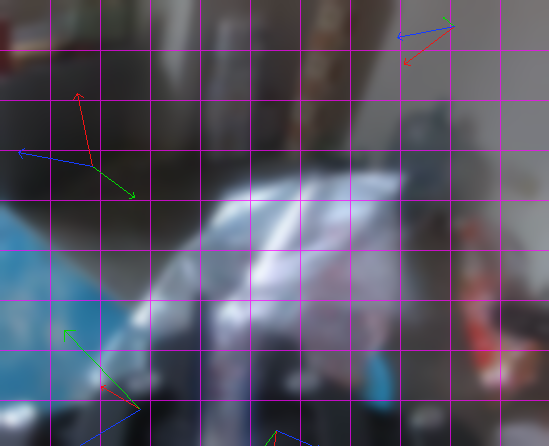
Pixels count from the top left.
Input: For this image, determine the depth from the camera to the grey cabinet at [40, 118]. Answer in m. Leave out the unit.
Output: 0.94
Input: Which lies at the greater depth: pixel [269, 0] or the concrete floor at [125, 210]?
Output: pixel [269, 0]
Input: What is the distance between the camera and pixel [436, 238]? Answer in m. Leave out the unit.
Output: 1.46
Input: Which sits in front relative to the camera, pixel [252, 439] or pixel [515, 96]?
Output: pixel [252, 439]
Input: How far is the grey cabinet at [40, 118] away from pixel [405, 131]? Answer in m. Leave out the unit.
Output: 1.18
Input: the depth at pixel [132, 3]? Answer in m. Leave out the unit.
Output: 1.21
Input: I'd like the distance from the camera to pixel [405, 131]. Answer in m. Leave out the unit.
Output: 1.35
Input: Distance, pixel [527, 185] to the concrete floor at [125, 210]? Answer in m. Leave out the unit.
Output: 1.51
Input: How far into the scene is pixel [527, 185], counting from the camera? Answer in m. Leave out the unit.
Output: 1.41
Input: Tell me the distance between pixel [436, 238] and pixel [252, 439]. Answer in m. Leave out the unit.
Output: 1.53
